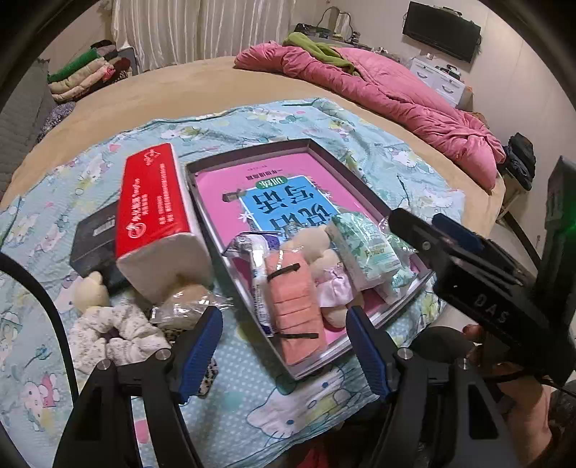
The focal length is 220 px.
1. Which way must the green tissue pack move to reach the red tissue box near (154, 206), left or right? Format: JSON
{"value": "left"}
2. which way does the shallow grey tray near (201, 187) move in the image to get to the pink folded cloth near (295, 305), up or down? Format: JSON
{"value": "down"}
3. left or right: which way does the white scrunchie go to reach the green tissue pack? Format: JSON
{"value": "right"}
4. Where is the green tissue pack vertically in the frame compared to the white scrunchie, up or down? Format: JSON
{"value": "up"}
5. Relative position in the image: is the shallow grey tray near (201, 187) right or left of the pink folded cloth near (295, 305)? Format: JSON
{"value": "left"}
6. Would getting the shallow grey tray near (201, 187) to the white scrunchie involve moving it closer to the camera or farther from the camera? Format: JSON
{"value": "closer"}
7. to bring the shallow grey tray near (201, 187) to the green tissue pack, closer to camera or farther from camera? Format: JSON
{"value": "closer"}
8. Which horizontal direction does the red tissue box near (154, 206) take toward the plush doll in this image, right or left? Format: JSON
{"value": "right"}
